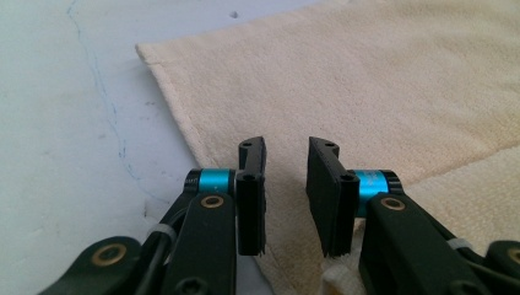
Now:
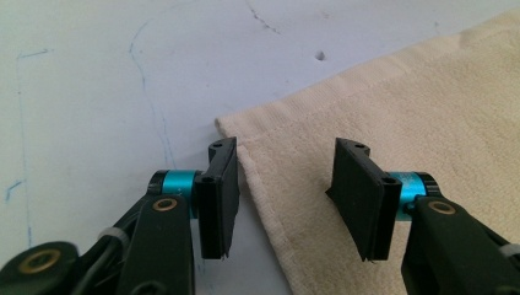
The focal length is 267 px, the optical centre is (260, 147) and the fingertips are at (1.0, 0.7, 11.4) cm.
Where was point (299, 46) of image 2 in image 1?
[216, 7]
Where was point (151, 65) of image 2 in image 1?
[86, 22]
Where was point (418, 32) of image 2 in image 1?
out of view
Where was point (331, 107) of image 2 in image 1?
[238, 41]
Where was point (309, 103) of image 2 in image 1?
[220, 38]
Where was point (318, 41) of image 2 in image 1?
[232, 4]
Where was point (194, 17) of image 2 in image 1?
out of view
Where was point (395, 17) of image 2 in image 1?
out of view
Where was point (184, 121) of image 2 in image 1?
[114, 58]
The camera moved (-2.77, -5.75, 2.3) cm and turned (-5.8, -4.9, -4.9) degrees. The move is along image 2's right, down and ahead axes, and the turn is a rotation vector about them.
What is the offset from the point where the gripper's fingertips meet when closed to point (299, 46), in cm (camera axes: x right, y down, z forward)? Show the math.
In image 1: (216, 7)
Lens distortion: small
Corrected for the turn = (216, 7) rotated by (5.8, 4.9, 4.9) degrees = (251, -31)
Shift in y = -31 - 46 = -77 px
Pixels from centre = -31 - 147 = -178 px
Depth = (focal length * move down - pixels from centre * move ahead) / shift = (267 * (-5.75) - (-178) * 2.3) / (-77) = (-1535.25 - (-409.4)) / (-77) = -1125.85 / (-77) = 14.6 cm
Right of the camera = (x - centre x) * depth / focal length = (299 - 260) * 14.6 / 267 = 2.1 cm
Down from the camera = (y - centre y) * depth / focal length = (46 - 147) * 14.6 / 267 = -5.5 cm
Offset = (right, down, depth) - fingertips = (2.1, -5.5, 14.6) - (1.0, 0.7, 11.4) = (1.1, -6.2, 3.2) cm
Between the fingers? no
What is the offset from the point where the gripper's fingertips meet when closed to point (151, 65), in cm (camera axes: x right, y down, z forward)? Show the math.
In image 1: (86, 22)
Lens distortion: small
Corrected for the turn = (86, 22) rotated by (5.8, 4.9, 4.9) degrees = (121, -19)
Shift in y = -19 - 65 = -84 px
Pixels from centre = -19 - 147 = -166 px
Depth = (focal length * move down - pixels from centre * move ahead) / shift = (267 * (-5.75) - (-166) * 2.3) / (-84) = (-1535.25 - (-381.8)) / (-84) = -1153.45 / (-84) = 13.7 cm
Right of the camera = (x - centre x) * depth / focal length = (151 - 260) * 13.7 / 267 = -5.6 cm
Down from the camera = (y - centre y) * depth / focal length = (65 - 147) * 13.7 / 267 = -4.2 cm
Offset = (right, down, depth) - fingertips = (-5.6, -4.2, 13.7) - (1.0, 0.7, 11.4) = (-6.6, -4.9, 2.3) cm
Between the fingers? no
